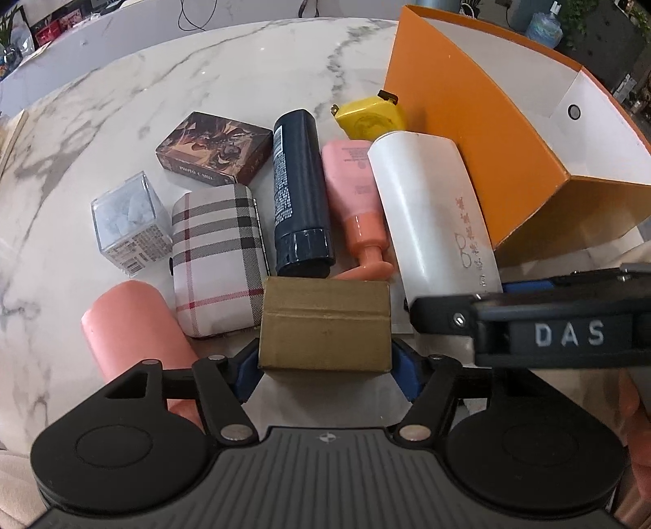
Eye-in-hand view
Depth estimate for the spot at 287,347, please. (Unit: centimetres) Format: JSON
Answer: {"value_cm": 12.0}
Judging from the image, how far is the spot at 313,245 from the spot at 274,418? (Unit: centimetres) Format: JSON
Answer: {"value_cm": 10.4}
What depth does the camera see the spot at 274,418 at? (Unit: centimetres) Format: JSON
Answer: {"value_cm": 16.4}
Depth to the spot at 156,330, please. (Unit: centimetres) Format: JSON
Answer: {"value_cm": 13.7}
